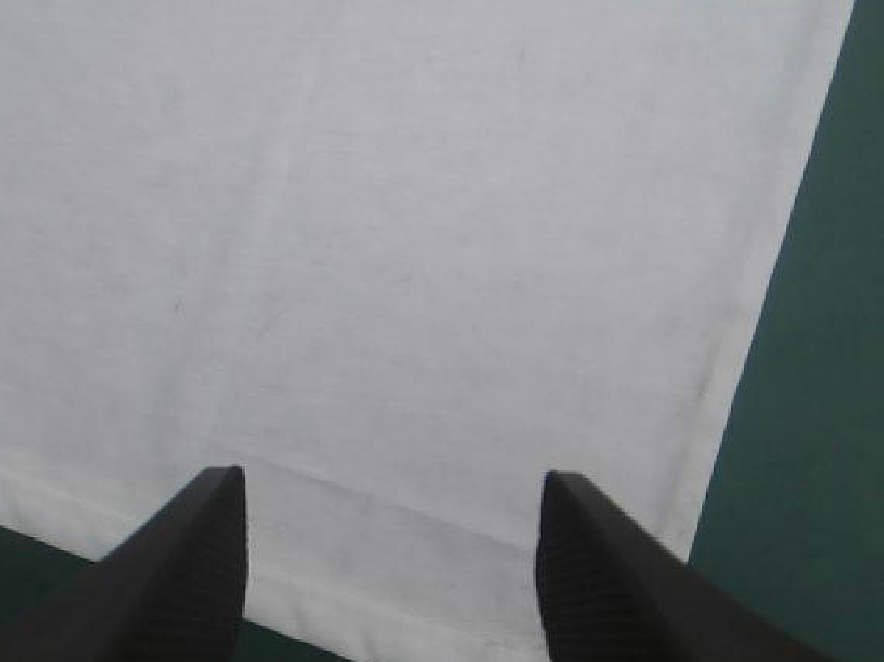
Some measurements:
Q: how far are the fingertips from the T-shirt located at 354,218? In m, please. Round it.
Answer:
about 0.16 m
